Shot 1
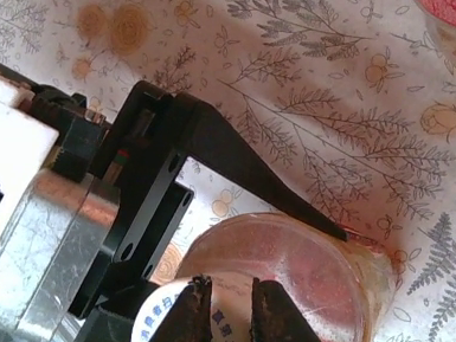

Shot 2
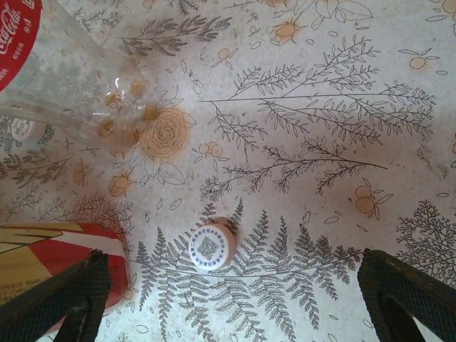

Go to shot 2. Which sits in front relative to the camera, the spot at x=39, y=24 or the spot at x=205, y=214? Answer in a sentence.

I'd say the spot at x=39, y=24.

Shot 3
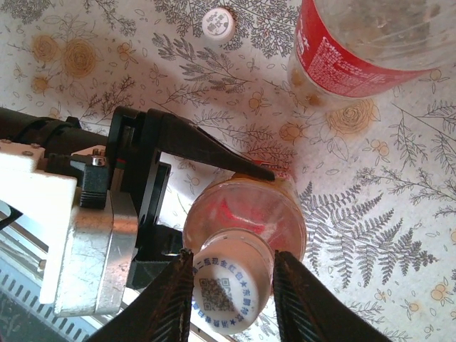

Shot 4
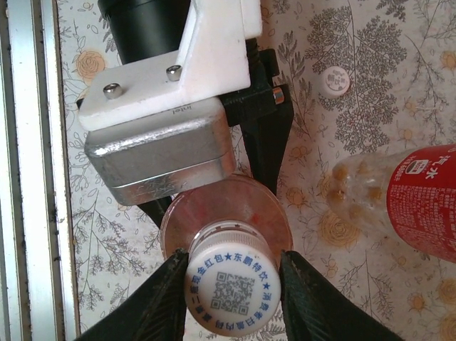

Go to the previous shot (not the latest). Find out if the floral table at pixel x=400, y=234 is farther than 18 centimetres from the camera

Yes

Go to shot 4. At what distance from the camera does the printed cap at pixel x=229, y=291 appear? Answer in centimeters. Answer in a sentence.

It's roughly 8.6 centimetres from the lens.

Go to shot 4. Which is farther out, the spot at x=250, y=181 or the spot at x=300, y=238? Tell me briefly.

Farther: the spot at x=300, y=238

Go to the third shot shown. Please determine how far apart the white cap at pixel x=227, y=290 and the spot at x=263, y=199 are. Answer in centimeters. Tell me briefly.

About 6.0 centimetres, straight-line.

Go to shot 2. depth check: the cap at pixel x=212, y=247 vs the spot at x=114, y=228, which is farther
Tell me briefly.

Looks like the spot at x=114, y=228.

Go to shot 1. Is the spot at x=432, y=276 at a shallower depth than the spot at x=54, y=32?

Yes

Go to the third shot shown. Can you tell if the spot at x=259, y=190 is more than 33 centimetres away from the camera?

No

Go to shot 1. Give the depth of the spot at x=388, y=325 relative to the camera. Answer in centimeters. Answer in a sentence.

I'd estimate 26.2 centimetres.

